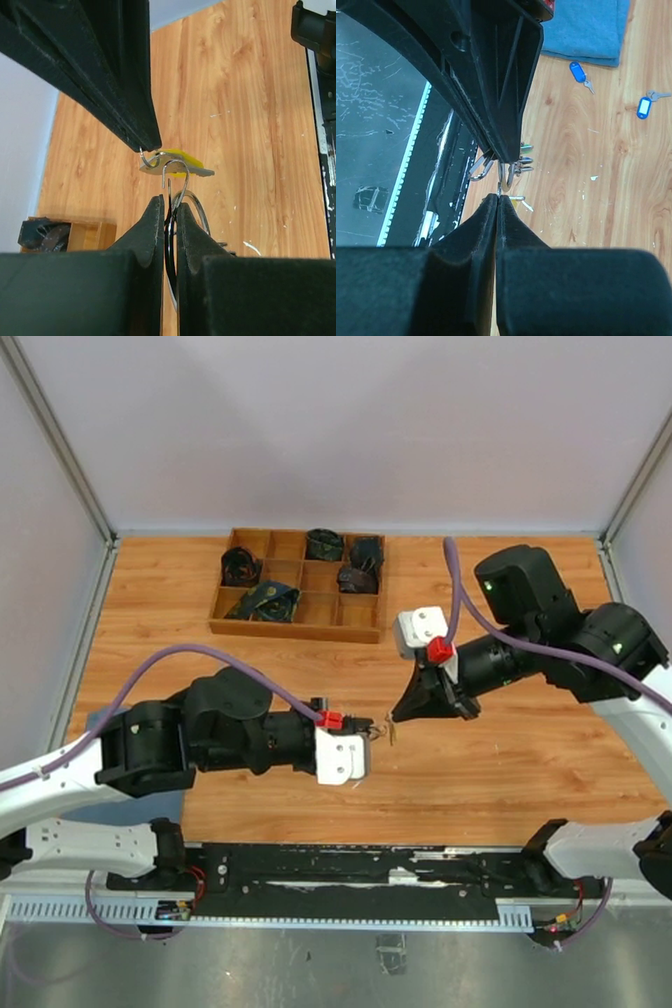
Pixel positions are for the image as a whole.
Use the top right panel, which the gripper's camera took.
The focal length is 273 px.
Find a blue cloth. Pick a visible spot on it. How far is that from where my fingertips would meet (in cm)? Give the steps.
Where the fingertips would meet: at (497, 202), depth ≈ 14.9 cm
Blue cloth: at (584, 28), depth ≈ 55.6 cm
Forward = object depth - fingertip depth = 55.6 - 14.9 = 40.7 cm
Right of the fingertips ≈ 16.1 cm
Down from the fingertips ≈ -30.3 cm
Distance = √(forward² + right² + down²) = √(40.7² + 16.1² + (-30.3)²) = 53.2 cm
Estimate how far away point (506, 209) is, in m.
0.118
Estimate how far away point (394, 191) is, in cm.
49.4
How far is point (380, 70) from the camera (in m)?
0.542
